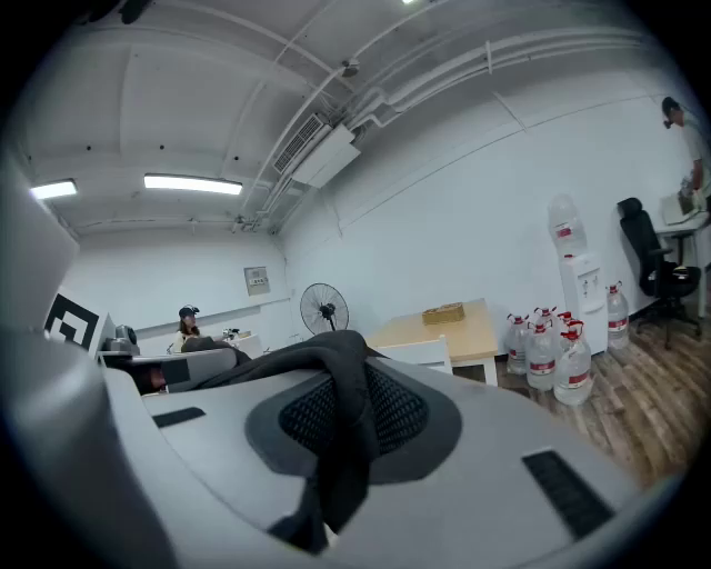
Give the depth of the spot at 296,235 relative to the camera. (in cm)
339 centimeters

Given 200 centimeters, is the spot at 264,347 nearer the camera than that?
no

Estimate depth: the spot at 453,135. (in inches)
54 inches

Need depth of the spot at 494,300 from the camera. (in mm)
1405 millimeters

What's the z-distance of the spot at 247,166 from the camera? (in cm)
207 centimeters

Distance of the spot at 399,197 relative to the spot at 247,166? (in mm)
2390 millimeters

